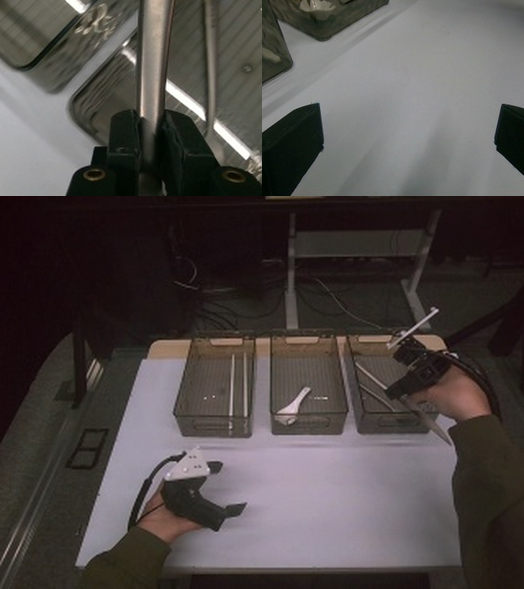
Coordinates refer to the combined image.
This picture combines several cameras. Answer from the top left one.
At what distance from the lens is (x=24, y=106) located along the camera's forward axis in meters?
0.219

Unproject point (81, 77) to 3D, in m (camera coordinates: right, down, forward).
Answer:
(-0.042, -0.017, 0.229)

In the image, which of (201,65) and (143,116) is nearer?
(143,116)

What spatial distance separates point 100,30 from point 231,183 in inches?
6.27

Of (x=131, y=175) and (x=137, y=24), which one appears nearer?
(x=131, y=175)

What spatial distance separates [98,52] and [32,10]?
69mm

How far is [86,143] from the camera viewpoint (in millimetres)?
215

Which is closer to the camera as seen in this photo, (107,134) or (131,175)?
(131,175)

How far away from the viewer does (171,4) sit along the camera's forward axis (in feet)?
0.297

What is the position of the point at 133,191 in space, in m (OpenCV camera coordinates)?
(0.001, 0.026, 0.074)

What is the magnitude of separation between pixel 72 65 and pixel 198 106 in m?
0.108

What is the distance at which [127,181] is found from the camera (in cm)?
7.4

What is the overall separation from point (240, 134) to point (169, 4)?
6.65 inches

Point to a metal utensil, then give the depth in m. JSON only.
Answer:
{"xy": [154, 55], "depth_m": 0.092}

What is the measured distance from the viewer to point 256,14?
0.248 metres

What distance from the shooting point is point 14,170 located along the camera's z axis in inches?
8.24

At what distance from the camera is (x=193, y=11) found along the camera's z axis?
0.244m

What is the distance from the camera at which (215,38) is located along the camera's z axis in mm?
237
